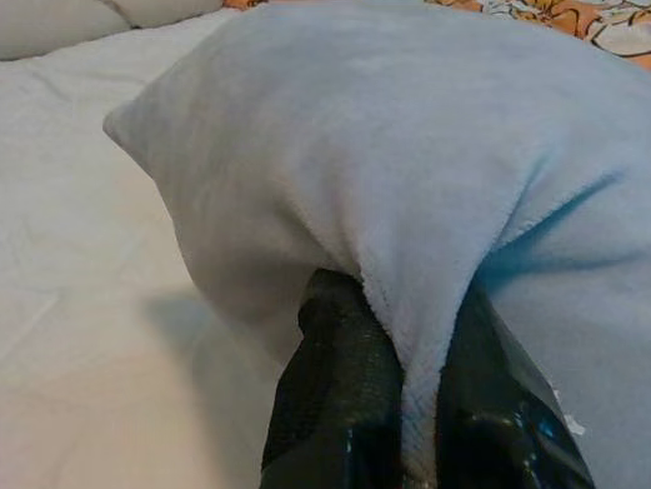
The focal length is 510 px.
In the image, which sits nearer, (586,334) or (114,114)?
(586,334)

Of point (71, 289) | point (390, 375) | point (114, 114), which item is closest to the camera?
point (390, 375)

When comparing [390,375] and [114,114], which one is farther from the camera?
[114,114]

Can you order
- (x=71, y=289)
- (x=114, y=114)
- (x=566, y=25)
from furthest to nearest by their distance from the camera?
(x=566, y=25), (x=71, y=289), (x=114, y=114)

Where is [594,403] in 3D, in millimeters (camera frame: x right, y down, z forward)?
(45, 26, 81)

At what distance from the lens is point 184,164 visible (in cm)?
19.4

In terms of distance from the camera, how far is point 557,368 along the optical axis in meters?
0.08

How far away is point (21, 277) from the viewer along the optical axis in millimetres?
449

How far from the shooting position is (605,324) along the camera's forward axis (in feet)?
0.28

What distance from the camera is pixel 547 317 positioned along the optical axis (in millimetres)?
88

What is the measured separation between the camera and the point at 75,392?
1.144 ft

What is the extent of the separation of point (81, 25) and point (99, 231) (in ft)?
2.10

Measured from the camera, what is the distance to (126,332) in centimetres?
39.3

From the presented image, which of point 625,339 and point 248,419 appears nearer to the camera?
point 625,339

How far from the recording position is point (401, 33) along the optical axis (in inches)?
5.66

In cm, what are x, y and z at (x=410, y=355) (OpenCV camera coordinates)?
(1.1, 1.4, 6.5)

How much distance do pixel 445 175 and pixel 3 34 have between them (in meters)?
1.04

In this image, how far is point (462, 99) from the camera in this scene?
0.332 feet

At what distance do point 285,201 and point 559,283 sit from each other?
55mm

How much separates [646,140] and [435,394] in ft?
0.27

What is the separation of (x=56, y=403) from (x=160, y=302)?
4.14 inches

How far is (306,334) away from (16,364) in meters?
0.37

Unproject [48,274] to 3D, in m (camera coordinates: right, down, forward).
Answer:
(-0.240, 0.026, 0.451)
